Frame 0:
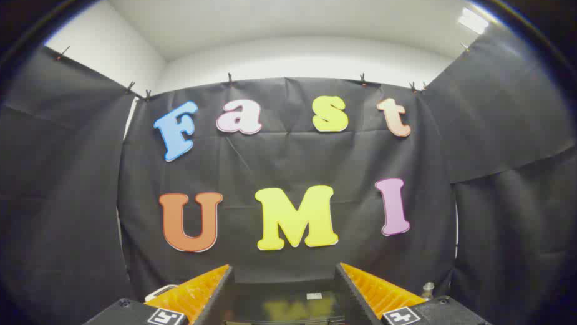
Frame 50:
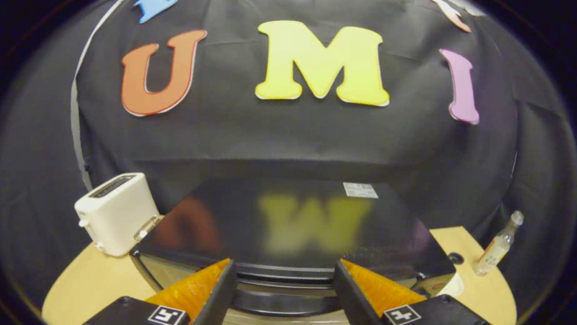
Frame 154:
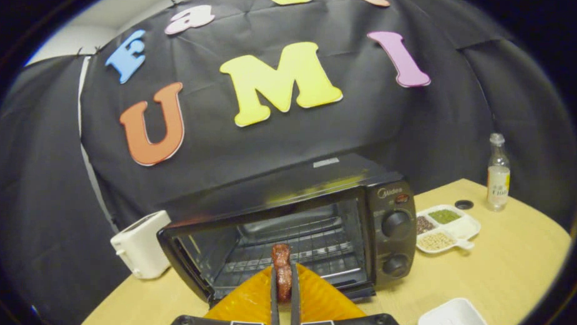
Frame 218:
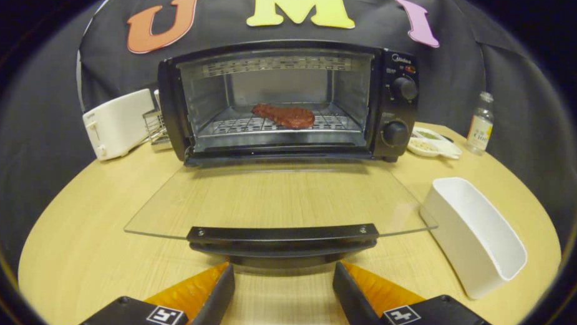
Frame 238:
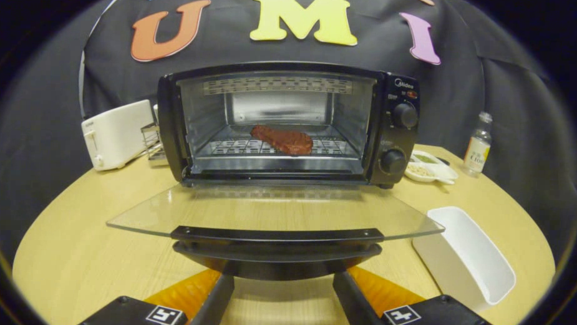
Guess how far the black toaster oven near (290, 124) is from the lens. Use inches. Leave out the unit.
16.8
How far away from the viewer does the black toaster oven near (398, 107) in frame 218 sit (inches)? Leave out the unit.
8.9
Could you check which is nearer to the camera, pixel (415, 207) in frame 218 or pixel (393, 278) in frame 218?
pixel (393, 278) in frame 218
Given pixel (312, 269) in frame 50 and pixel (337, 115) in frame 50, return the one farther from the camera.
pixel (337, 115) in frame 50
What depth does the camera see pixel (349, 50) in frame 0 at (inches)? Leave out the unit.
55.5
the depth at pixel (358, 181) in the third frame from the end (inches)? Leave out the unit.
8.3
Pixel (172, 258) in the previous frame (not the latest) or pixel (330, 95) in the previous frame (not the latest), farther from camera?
pixel (330, 95) in the previous frame (not the latest)
